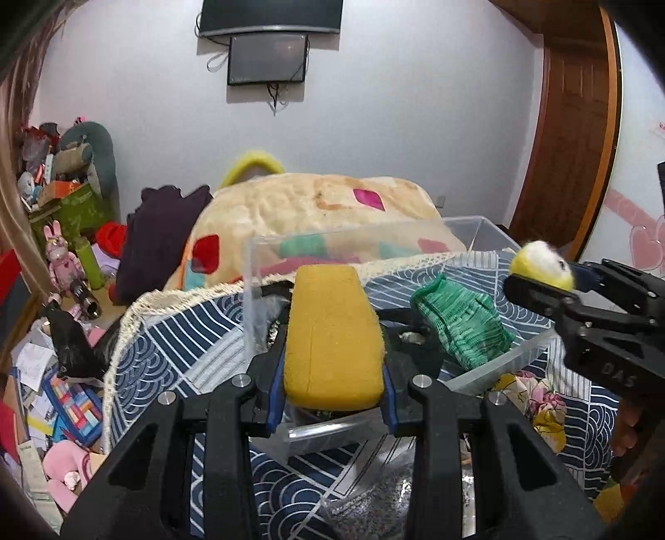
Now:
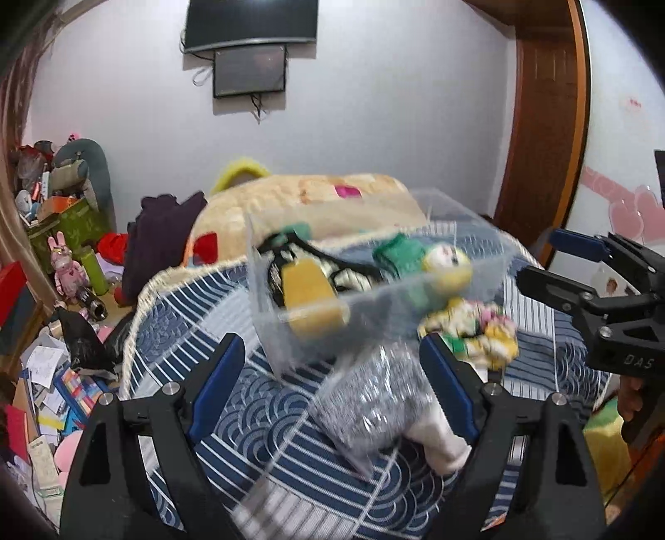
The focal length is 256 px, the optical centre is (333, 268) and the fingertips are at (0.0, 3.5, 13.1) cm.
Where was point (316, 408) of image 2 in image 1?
[331, 514]
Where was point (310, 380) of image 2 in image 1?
[323, 469]
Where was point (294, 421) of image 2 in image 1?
[302, 514]
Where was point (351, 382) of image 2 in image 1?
[378, 493]
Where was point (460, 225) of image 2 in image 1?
[501, 258]
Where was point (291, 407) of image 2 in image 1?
[298, 498]
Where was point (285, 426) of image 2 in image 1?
[292, 516]
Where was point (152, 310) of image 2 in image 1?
[132, 344]
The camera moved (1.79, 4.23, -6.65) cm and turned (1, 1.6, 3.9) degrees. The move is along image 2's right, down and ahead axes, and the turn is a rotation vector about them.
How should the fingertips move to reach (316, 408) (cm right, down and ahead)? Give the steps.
Same point in image 1: (331, 514)
Lens distortion: too large to triangulate
Depth by eye ≈ 17.5 cm
Right of the camera ≈ -1.3 cm
Down from the camera ≈ 10.7 cm
From the fingertips = (right, down, depth) − fingertips = (-1.3, 10.7, 17.5) − (0.0, 3.5, 13.1) = (-1.3, 7.2, 4.4) cm
Would the fingertips close on that exact spot? no
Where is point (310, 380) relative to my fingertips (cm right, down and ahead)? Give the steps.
Same point in image 1: (323, 469)
Lens distortion: too large to triangulate
Depth by eye ≈ 19.4 cm
Right of the camera ≈ -1.9 cm
Down from the camera ≈ 9.1 cm
From the fingertips = (right, down, depth) − fingertips = (-1.9, 9.1, 19.4) − (0.0, 3.5, 13.1) = (-1.9, 5.6, 6.3) cm
Would the fingertips close on that exact spot? no
